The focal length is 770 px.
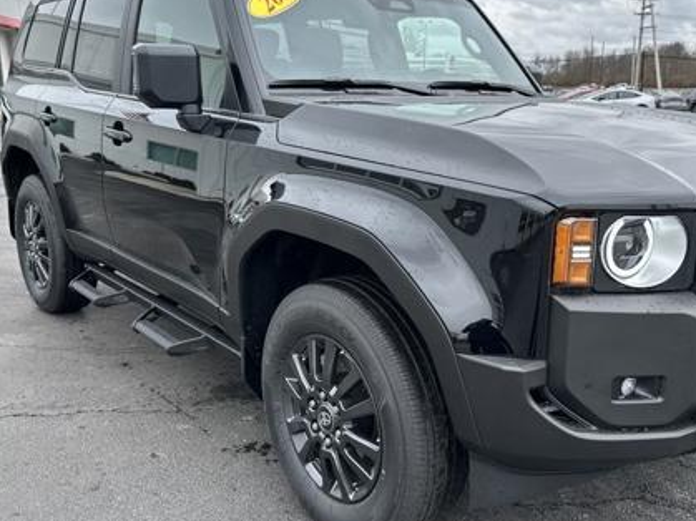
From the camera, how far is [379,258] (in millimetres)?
2209

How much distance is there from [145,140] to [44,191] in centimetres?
158

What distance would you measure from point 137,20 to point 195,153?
100 centimetres

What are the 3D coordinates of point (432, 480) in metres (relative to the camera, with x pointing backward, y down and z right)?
(-2.27, 0.65, 0.25)

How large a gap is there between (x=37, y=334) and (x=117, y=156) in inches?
64.7

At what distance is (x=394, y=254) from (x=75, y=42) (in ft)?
10.2

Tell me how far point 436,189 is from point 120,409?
231 cm

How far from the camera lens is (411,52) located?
3.44 m

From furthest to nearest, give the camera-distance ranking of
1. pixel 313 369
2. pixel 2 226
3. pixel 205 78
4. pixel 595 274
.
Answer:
pixel 2 226, pixel 205 78, pixel 313 369, pixel 595 274

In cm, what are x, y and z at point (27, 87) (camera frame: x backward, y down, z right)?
(-503, -110, -201)

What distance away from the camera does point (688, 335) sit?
1889 mm

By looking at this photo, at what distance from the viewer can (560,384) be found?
1.93 metres

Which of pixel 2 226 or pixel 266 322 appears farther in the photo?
pixel 2 226

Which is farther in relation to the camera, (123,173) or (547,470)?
(123,173)

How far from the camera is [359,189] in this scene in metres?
2.36

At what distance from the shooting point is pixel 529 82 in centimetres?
383

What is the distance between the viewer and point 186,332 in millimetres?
3543

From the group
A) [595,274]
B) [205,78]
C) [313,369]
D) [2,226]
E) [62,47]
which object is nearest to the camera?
[595,274]

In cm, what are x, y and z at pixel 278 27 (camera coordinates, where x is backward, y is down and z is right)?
(-311, -94, -28)

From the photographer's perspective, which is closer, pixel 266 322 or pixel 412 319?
pixel 412 319

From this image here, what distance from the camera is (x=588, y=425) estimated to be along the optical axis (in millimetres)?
1976

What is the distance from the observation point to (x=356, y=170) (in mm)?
2398

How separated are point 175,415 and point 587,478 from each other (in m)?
2.11
